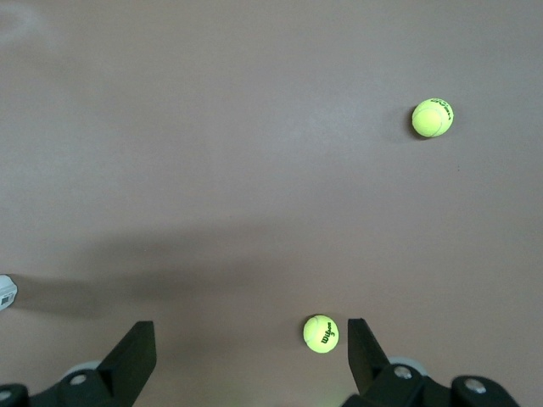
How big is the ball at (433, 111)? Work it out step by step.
True size: about 6.5 cm
Endpoints: (433, 98), (433, 136)
Size in the image = 136 - 98 = 38 px
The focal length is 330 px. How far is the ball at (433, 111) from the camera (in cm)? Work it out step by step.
Depth = focal length * true size / size in the image = 330 * 6.5 / 38 = 56.4 cm
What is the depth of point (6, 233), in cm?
67.3
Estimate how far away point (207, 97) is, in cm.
62.2
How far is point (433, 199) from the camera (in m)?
0.629
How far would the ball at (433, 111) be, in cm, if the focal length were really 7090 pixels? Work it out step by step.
Depth = focal length * true size / size in the image = 7090 * 6.5 / 38 = 1212.8 cm
